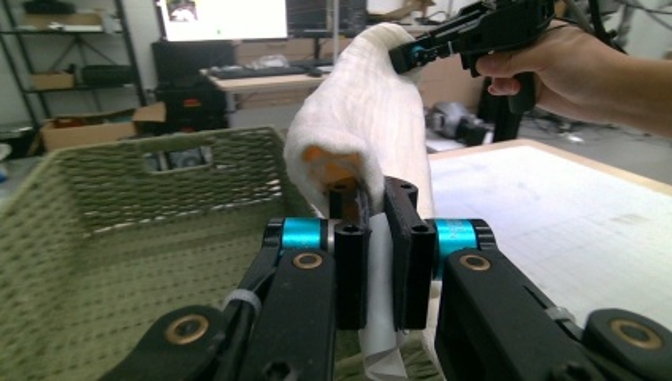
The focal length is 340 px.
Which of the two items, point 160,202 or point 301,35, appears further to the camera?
point 301,35

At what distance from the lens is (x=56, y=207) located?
1.154ft

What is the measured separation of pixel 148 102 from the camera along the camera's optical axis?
8.521ft

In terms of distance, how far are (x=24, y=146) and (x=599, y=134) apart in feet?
14.682

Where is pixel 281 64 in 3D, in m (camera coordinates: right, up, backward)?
(-0.280, 0.653, -1.796)

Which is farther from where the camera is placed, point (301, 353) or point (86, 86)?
point (86, 86)

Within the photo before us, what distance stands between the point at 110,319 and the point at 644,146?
11.622 feet

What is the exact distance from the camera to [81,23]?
2.303 meters

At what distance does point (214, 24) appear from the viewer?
157.8 centimetres

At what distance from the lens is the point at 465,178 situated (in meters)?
0.609

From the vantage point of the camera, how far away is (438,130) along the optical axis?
2689mm

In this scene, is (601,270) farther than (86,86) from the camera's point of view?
No

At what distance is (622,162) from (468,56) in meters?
2.758

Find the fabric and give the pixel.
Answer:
(360, 129)

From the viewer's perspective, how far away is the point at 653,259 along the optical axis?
405mm

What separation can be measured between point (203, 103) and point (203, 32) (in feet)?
3.512

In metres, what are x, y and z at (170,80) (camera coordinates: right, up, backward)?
(-1.253, 0.829, -2.602)

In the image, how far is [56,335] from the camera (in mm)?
296
